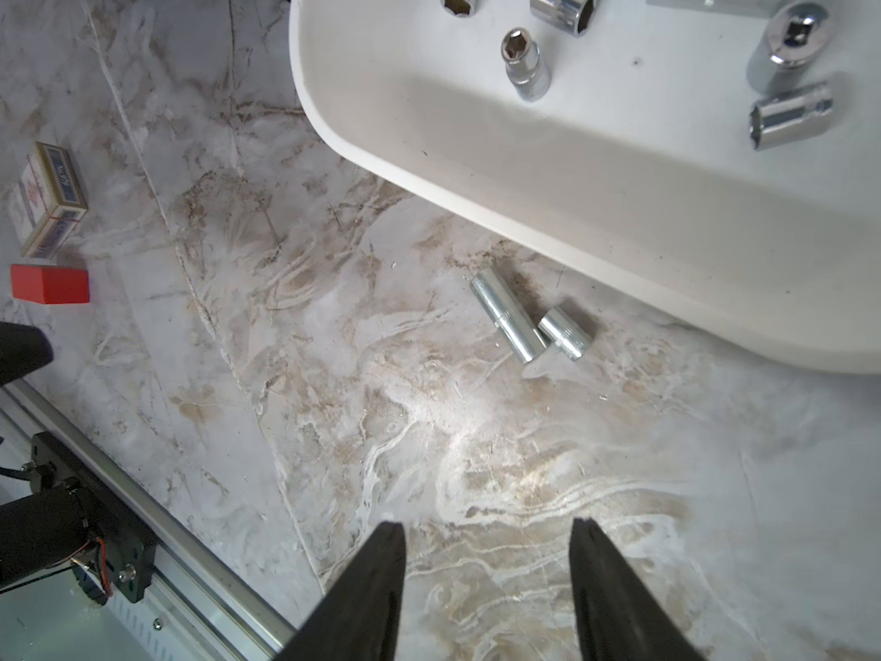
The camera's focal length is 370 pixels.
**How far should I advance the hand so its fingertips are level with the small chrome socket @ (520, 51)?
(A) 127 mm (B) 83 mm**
A

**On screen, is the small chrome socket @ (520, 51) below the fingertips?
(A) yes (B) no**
B

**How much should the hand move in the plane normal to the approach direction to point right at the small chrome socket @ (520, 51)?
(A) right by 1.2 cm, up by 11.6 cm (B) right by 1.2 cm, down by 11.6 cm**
A

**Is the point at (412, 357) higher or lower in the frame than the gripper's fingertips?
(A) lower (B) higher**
B

